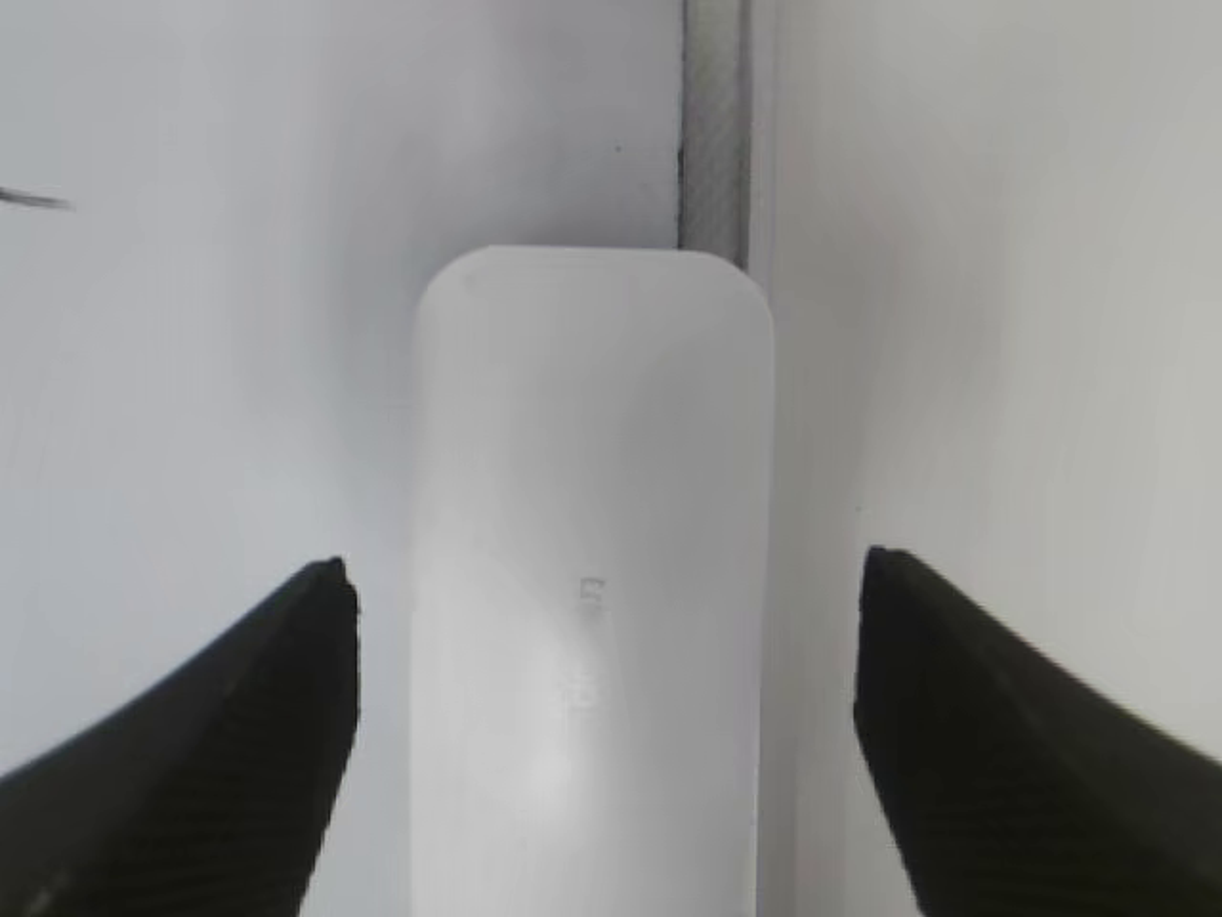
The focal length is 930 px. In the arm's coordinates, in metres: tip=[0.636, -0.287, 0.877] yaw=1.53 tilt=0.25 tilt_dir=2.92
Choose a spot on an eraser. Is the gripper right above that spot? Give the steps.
Eraser: at (594, 499)
Spot straight below the gripper: (589, 523)
Error right in the picture ~ 0.001 m
Error up in the picture ~ 0.004 m
Picture right, in the arm's axes = (cos(yaw), sin(yaw)) = (cos(1.53), sin(1.53)) = (0.041, 0.999)
Picture up, in the arm's axes = (-sin(yaw), cos(yaw)) = (-0.999, 0.041)
Move = error right * picture right + error up * picture up = 0.001 * (0.041, 0.999) + 0.004 * (-0.999, 0.041) = (-0.004, 0.001) m
Target = tip + move = (0.636, -0.287) + (-0.004, 0.001) = (0.632, -0.286) m
Distance to move = sqrt((-0.004)**2 + 0.001**2) = 0.004 m
Lined up (within 0.02 m)? 0.004 < 0.02, so yes
